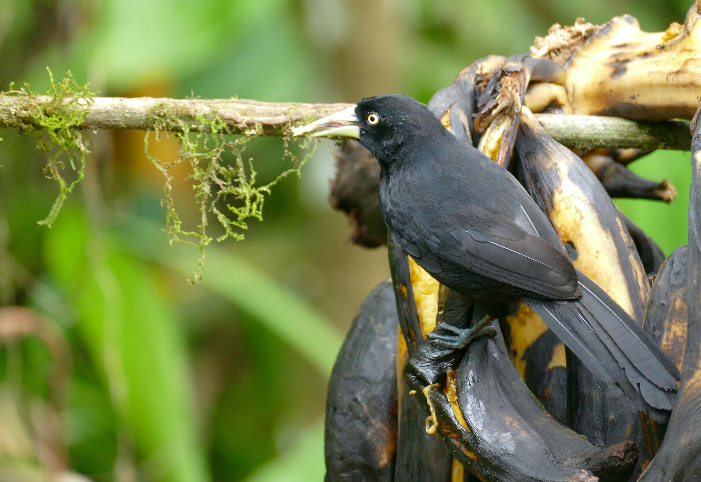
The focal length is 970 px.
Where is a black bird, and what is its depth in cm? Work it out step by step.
Location: (494, 244)
Opposite edges: (345, 109), (671, 403)
Span in the image = √((671 − 345)² + (403 − 109)²) = 439 px
Physical span ≈ 23.5 cm
Distance from the camera = focal length × physical span / span in the image = 970 × 23.5 / 439 = 51.9 cm
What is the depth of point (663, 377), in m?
0.44
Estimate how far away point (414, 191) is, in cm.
55.2
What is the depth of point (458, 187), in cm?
53.5
